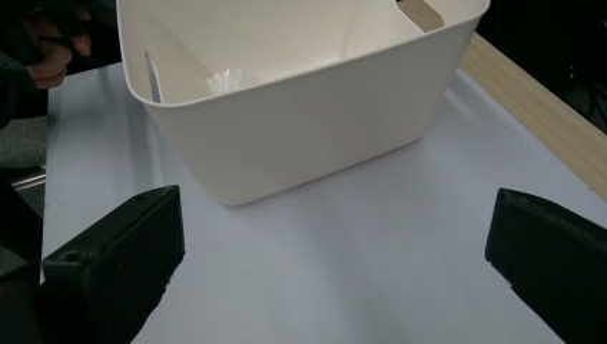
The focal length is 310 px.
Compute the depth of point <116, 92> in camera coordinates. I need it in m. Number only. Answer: 0.399
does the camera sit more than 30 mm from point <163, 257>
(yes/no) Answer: yes
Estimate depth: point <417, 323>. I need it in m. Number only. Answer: 0.243
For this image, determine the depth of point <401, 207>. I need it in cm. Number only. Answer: 29.8
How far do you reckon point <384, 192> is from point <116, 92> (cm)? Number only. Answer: 35.6
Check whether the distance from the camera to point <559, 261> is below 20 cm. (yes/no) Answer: yes
